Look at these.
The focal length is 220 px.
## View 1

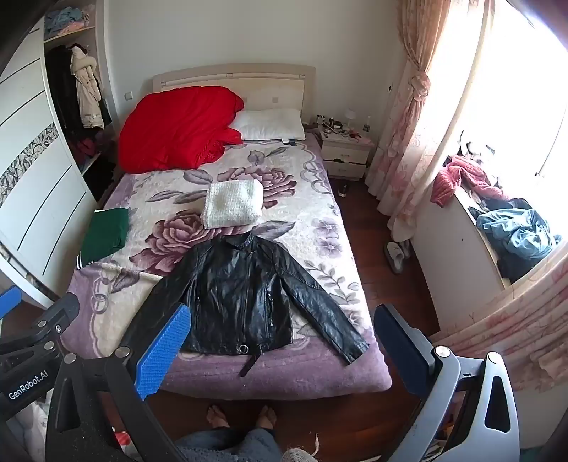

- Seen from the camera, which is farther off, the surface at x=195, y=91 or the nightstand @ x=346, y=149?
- The nightstand @ x=346, y=149
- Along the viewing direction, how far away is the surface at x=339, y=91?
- 1389 mm
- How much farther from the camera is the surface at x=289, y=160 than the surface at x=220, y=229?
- 342 mm
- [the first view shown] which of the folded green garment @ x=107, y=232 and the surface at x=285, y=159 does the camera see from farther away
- The surface at x=285, y=159
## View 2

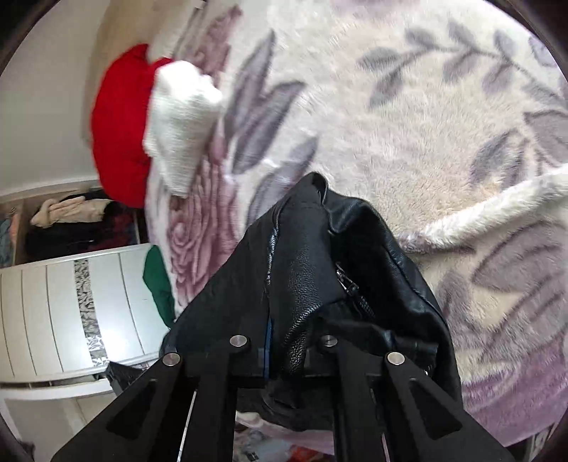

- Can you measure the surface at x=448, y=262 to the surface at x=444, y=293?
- 29 mm
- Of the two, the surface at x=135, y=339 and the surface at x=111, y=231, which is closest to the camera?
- The surface at x=135, y=339
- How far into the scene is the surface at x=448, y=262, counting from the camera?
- 152 mm
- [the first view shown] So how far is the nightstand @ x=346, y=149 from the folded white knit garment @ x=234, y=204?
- 1140 mm
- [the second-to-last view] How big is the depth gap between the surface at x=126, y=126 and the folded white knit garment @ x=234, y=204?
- 325 mm
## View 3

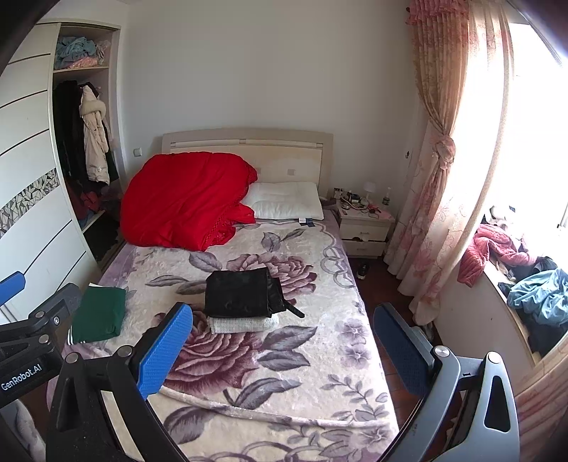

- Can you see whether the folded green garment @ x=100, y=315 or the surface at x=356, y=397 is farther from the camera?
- The folded green garment @ x=100, y=315
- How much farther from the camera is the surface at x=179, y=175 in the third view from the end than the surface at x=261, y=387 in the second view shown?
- 1062 mm
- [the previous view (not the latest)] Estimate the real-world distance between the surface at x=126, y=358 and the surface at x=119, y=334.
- 206 mm
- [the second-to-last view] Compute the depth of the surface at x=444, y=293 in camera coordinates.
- 154 mm
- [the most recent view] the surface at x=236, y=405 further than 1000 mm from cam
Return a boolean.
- False
